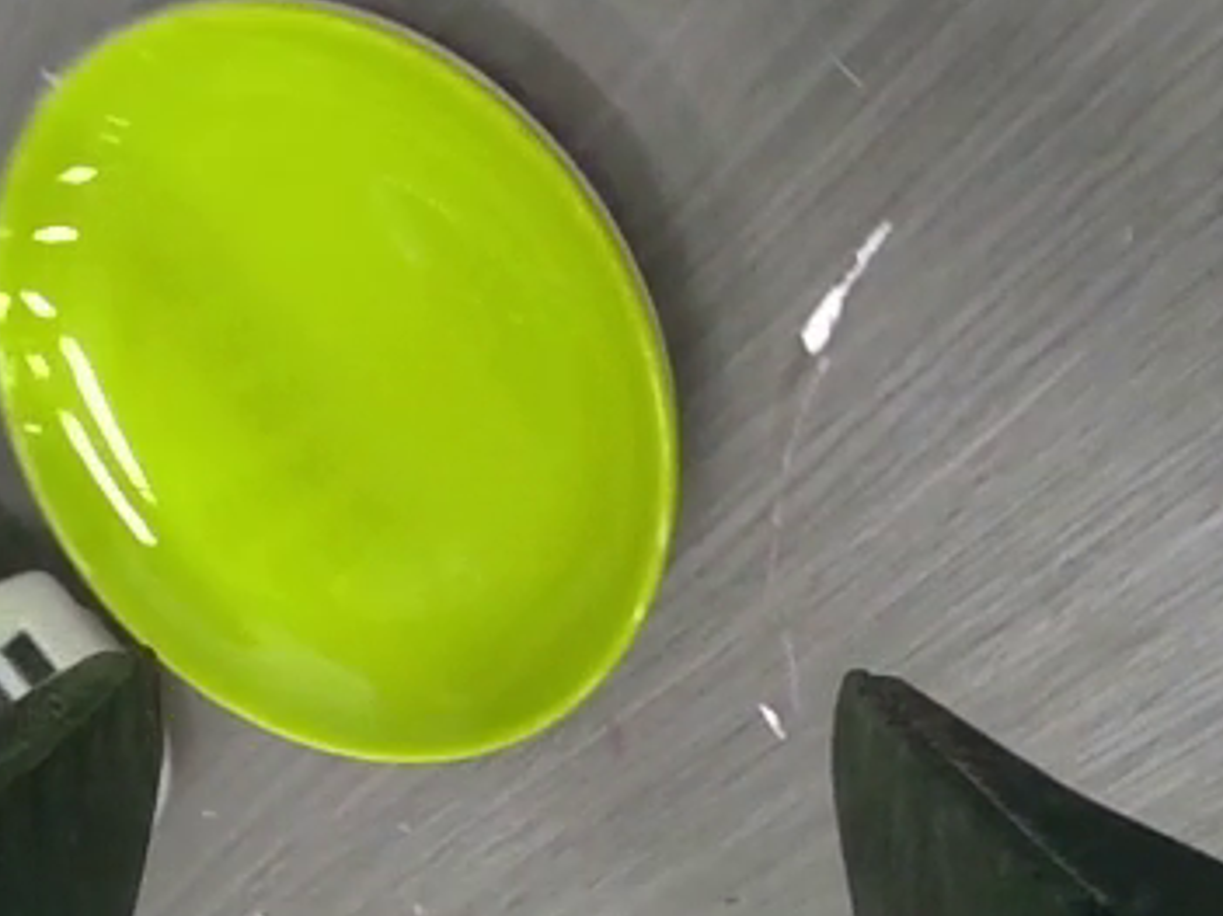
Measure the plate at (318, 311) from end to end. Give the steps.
Actual size: about 15.2 cm
Opposite edges: (152, 15), (515, 741)
Size in pixels = sqrt((515 - 152)^2 + (741 - 15)^2) = 812 px
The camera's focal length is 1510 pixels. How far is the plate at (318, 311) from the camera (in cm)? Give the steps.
Depth = focal length * actual size / size in pixels = 1510 * 15.2 / 812 = 28.3 cm
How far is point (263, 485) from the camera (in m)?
0.316
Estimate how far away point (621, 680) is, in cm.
31.2
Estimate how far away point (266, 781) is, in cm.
36.7
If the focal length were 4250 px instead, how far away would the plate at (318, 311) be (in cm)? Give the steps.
Depth = focal length * actual size / size in pixels = 4250 * 15.2 / 812 = 79.6 cm
